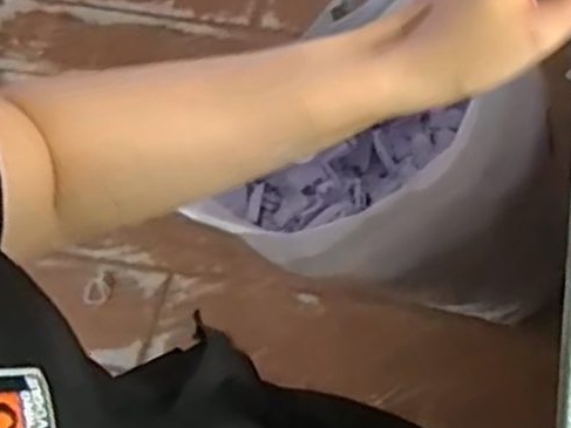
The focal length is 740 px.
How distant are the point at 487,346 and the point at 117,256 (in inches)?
22.50

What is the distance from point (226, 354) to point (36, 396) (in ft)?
0.982

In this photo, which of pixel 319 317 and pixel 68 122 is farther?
pixel 319 317

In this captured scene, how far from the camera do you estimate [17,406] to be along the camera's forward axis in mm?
246

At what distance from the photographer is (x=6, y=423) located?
0.242 metres

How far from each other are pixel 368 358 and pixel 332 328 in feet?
0.226

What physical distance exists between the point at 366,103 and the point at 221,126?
0.239 feet

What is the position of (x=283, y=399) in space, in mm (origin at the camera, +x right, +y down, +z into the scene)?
(3, 133, 562)

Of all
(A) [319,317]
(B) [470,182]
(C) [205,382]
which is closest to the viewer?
(C) [205,382]

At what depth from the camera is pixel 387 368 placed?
3.578 ft

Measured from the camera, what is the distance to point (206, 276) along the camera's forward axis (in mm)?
1201

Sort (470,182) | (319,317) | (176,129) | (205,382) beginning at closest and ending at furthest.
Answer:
(176,129) → (205,382) → (470,182) → (319,317)

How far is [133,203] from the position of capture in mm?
421

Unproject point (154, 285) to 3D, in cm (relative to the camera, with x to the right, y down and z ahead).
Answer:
(-18.0, 10.5, 121.0)

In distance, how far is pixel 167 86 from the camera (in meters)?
0.397

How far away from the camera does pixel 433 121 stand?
858mm

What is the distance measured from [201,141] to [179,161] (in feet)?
0.050

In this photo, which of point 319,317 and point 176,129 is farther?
point 319,317

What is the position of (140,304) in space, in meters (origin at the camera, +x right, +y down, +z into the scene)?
(-0.198, 0.131, 1.202)

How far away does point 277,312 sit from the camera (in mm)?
1127

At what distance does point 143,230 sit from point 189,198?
2.708 ft

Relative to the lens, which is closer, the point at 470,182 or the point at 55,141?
the point at 55,141

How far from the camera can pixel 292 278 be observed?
1175 mm
